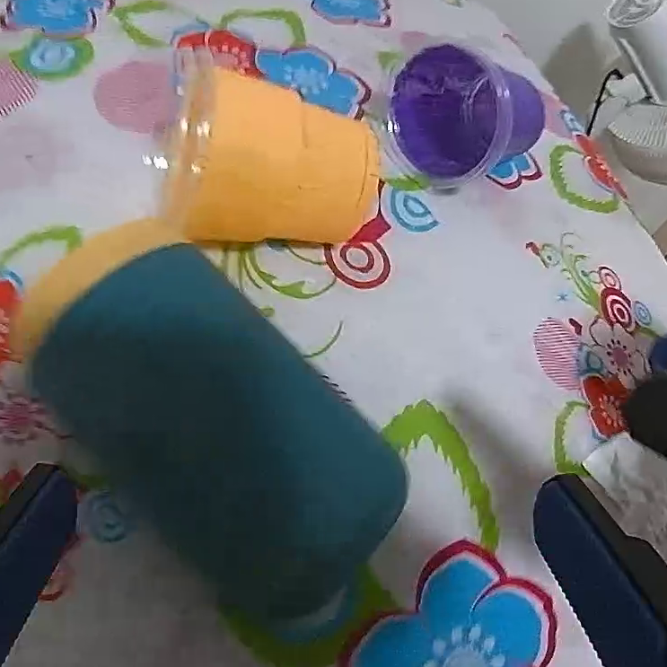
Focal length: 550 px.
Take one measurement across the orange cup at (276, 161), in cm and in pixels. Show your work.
True size ≈ 5.8 cm
Edge pixels: (256, 243), (294, 92)
Apparent size = sqrt((294 - 256)^2 + (243 - 92)^2) = 156 px
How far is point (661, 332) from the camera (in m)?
0.271
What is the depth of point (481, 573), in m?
0.175
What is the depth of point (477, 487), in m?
0.193
